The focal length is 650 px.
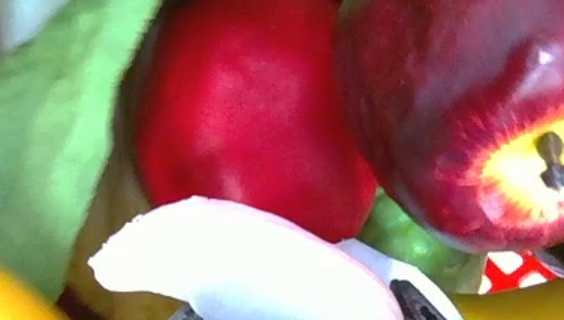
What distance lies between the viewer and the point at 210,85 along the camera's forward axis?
159 millimetres

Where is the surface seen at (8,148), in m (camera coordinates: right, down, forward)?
(-0.065, -0.002, 0.159)

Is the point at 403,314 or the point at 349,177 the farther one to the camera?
the point at 349,177

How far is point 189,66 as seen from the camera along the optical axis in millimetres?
162

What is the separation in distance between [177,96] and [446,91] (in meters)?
0.072

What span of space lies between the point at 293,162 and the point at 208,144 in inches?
0.83

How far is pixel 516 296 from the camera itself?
0.166 m

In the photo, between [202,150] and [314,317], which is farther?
[202,150]

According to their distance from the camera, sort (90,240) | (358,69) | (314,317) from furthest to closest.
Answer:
(90,240)
(358,69)
(314,317)

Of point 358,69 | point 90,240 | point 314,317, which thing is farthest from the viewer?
point 90,240

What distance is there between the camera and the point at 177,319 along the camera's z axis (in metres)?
0.114

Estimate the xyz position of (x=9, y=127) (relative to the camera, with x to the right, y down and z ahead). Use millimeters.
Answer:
(-65, -7, 161)

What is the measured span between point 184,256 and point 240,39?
6.5cm

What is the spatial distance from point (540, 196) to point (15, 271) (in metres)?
0.110

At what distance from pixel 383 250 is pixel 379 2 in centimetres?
8.7

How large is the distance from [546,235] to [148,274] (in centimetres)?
7.7

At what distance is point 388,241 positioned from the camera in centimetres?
19.2

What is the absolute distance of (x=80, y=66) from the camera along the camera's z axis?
14.4 centimetres

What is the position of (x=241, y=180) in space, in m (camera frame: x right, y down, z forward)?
(-0.009, 0.005, 0.159)

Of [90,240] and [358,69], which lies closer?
[358,69]

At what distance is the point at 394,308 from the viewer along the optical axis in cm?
11.9

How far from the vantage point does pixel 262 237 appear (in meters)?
0.120

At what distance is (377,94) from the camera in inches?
4.97
